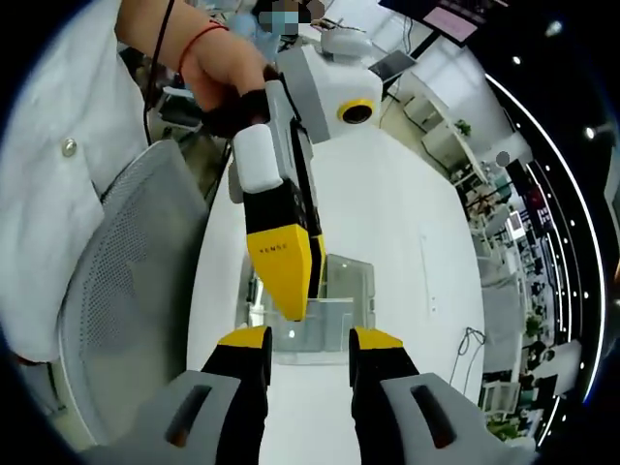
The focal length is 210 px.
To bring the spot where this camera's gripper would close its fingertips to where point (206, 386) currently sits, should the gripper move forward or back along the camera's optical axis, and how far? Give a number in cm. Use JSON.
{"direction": "back", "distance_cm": 7.4}

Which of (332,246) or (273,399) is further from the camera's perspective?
(332,246)

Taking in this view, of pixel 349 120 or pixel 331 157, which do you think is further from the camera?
pixel 331 157

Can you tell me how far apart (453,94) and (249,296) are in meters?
5.67

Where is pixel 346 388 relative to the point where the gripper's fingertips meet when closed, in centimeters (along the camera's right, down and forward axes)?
(6.3, 22.0, 17.7)

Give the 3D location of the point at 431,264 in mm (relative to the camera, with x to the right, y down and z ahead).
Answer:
(383, 87, 565)

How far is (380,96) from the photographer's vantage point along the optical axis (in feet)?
0.37

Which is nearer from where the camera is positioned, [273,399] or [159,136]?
[273,399]

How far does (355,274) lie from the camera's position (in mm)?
375

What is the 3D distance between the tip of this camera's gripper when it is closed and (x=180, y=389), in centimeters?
9.5

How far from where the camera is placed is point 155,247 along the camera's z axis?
20.3 centimetres

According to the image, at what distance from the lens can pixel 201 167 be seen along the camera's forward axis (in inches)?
41.81

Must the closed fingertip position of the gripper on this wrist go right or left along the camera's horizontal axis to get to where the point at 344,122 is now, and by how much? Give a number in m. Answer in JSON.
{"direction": "right", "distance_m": 0.021}

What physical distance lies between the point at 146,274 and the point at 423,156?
3868 mm

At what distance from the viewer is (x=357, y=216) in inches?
18.66

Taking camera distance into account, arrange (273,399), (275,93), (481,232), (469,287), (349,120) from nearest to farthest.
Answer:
(275,93), (349,120), (273,399), (469,287), (481,232)

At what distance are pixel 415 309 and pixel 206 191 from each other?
1.13 metres

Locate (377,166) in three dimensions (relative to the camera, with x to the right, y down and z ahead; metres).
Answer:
(0.216, -0.231, 0.611)

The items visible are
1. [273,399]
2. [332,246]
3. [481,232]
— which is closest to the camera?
[273,399]

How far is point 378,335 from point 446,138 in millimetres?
4064

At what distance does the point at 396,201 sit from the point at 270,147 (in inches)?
22.73

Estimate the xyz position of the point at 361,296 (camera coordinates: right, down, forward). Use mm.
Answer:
(96, 111, 366)

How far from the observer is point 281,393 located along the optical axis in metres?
0.26

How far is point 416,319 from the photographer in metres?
0.45

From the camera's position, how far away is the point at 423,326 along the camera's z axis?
454 millimetres

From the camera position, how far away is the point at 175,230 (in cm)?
24.1

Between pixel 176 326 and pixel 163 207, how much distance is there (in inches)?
6.67
